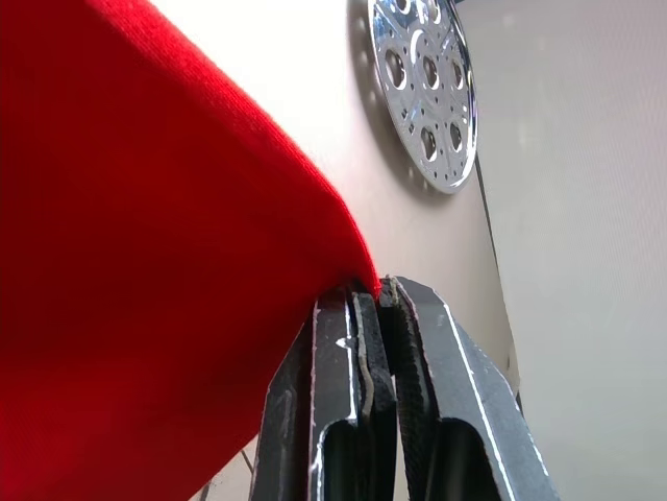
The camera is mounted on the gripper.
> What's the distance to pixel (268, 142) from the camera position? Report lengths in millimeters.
74 mm.
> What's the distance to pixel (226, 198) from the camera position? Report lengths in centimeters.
8.5 cm.
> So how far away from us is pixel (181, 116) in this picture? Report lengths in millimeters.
74 mm.
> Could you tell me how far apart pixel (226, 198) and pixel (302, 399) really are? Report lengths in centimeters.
4.4 cm.
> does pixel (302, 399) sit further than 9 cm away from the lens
No.
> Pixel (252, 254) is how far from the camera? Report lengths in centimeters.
9.2 cm.
